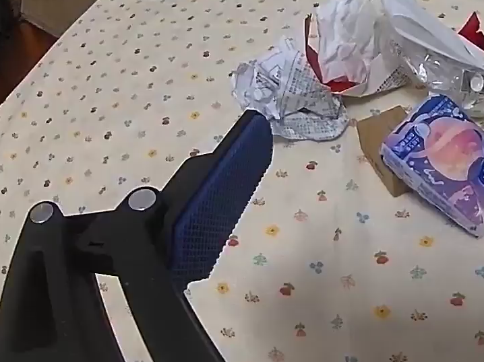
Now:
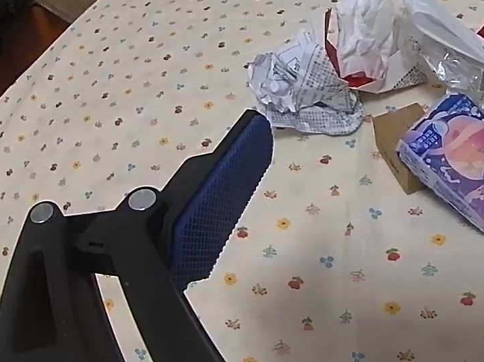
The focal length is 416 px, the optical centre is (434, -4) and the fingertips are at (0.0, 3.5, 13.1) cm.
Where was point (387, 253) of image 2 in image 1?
[375, 256]
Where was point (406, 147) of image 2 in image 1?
[388, 151]
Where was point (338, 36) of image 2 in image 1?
[319, 42]
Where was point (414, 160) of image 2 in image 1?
[397, 163]
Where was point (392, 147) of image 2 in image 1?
[376, 151]
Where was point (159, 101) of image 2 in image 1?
[146, 113]
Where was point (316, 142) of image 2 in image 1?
[302, 148]
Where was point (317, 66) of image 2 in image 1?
[298, 73]
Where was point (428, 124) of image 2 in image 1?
[410, 127]
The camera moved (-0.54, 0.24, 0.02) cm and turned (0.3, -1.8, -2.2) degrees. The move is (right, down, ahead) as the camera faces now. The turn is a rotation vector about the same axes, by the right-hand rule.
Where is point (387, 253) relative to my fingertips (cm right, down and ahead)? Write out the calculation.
In image 1: (375, 256)
Lens distortion: too large to triangulate
Estimated depth ~ 18.8 cm
Right of the camera ~ -2.5 cm
Down from the camera ~ 13.6 cm
Offset = (right, down, depth) - fingertips = (-2.5, 13.6, 18.8) - (0.0, 3.5, 13.1) = (-2.5, 10.1, 5.7) cm
Between the fingers? no
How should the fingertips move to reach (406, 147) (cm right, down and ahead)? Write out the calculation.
In image 1: (388, 151)
Lens distortion: small
With the camera's turn undone = (388, 151) rotated by (-0.3, 1.8, 2.2) degrees = (395, 151)
Parallax in x = 395 - 406 = -11 px
Pixels from centre = 395 - 434 = -39 px
Depth = (focal length * move right - pixels from centre * move ahead) / parallax = (416 * (-0.54) - (-39) * 0.02) / (-11) = (-224.64 - (-0.78)) / (-11) = -223.86 / (-11) = 20.4 cm
Right of the camera ~ -1.5 cm
Down from the camera ~ 7.8 cm
Offset = (right, down, depth) - fingertips = (-1.5, 7.8, 20.4) - (0.0, 3.5, 13.1) = (-1.5, 4.3, 7.3) cm
Between the fingers? no
